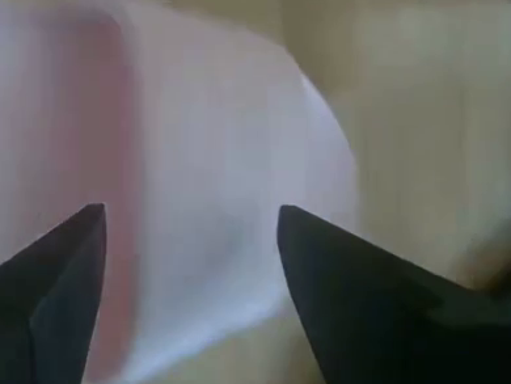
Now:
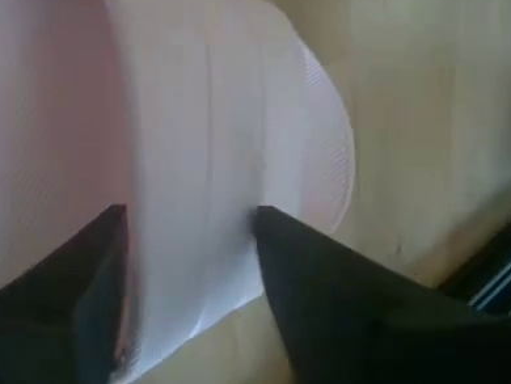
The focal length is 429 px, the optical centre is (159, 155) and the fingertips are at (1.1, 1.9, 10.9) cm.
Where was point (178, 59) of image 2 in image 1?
[186, 97]
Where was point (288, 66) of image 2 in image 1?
[290, 98]
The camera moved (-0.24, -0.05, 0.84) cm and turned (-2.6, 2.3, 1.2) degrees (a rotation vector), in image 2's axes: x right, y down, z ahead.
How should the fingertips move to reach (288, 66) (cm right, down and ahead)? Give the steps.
Same point in image 1: (290, 98)
Lens distortion: small, but the point shifts too little to triangulate reliably
Depth by eye: about 11.4 cm
Right of the camera = (x - centre x) * depth / focal length = (288 - 159) * 11.4 / 429 = 3.4 cm
Down from the camera = (y - centre y) * depth / focal length = (66 - 155) * 11.4 / 429 = -2.4 cm
From the fingertips = (right, down, depth) - fingertips = (3.4, -2.4, 11.4) - (1.1, 1.9, 10.9) = (2.3, -4.3, 0.5) cm
Would closing now pinch that exact spot? no
